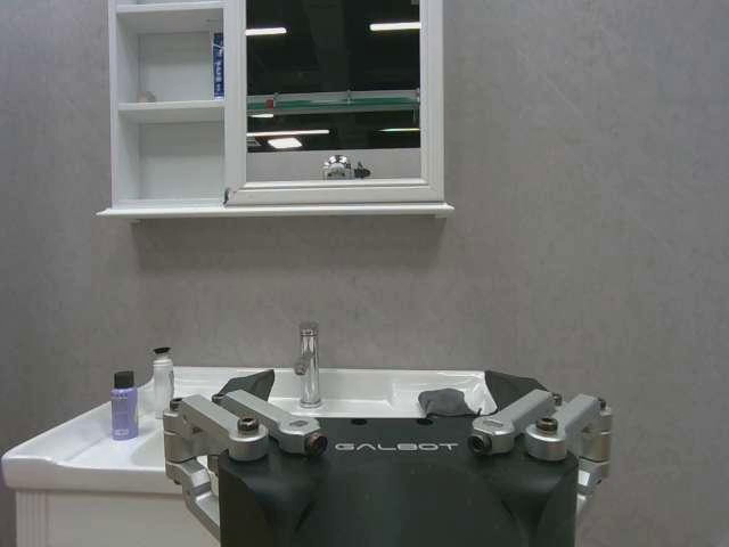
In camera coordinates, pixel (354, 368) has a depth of 109.4 centimetres.
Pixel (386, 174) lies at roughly 99.9 centimetres from the camera.
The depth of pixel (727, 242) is 101.7 centimetres.
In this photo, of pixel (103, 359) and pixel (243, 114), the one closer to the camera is pixel (243, 114).
